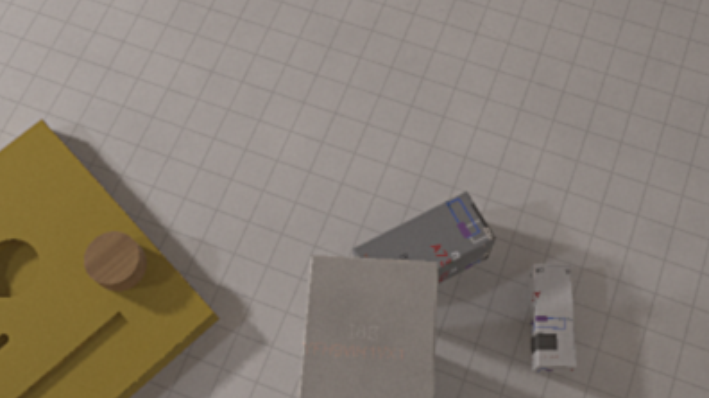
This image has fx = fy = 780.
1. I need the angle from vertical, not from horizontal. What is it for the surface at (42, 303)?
90°.
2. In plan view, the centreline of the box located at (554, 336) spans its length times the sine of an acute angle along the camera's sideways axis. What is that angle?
6°.
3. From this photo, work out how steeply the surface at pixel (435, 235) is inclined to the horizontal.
0°.
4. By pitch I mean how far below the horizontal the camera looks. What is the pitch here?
68°.
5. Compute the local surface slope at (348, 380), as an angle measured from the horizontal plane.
0°.
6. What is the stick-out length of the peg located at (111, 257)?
0.6in.
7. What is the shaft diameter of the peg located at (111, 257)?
1.1in.
